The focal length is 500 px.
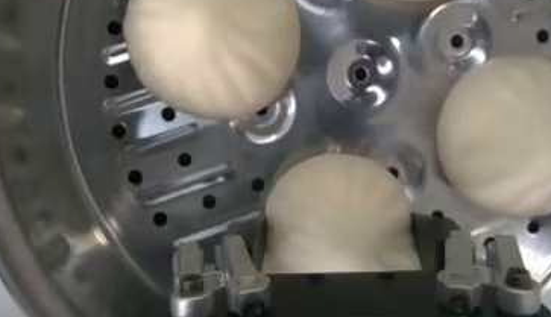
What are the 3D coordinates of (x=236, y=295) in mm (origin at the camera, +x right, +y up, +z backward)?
(-11, -39, -150)

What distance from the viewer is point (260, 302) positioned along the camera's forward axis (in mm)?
150

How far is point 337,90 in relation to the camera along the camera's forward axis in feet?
0.737

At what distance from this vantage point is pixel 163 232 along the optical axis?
0.243 meters

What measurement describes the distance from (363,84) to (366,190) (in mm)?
49

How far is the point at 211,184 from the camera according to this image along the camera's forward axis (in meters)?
0.236

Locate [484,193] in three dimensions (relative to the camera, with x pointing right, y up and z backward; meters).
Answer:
(0.089, -0.015, -0.206)

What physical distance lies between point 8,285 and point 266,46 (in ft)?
0.388

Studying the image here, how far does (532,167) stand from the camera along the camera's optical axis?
0.636 feet

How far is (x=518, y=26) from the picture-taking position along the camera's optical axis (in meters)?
0.213

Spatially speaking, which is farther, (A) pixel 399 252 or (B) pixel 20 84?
(A) pixel 399 252

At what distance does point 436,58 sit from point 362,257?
96mm

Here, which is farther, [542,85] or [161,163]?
[161,163]

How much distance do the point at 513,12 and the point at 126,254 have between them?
0.205 meters

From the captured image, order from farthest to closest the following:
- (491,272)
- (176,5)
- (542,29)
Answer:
(542,29) → (176,5) → (491,272)

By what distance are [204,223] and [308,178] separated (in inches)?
2.13

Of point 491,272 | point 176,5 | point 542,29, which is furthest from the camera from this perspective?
point 542,29

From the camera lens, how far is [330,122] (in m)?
0.227

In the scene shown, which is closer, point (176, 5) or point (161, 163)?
point (176, 5)

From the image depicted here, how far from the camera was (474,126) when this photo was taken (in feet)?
0.668

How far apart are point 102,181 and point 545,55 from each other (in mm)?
206

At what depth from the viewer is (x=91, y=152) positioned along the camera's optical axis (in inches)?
9.08

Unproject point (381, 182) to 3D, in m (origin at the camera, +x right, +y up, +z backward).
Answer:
(0.050, -0.011, -0.235)
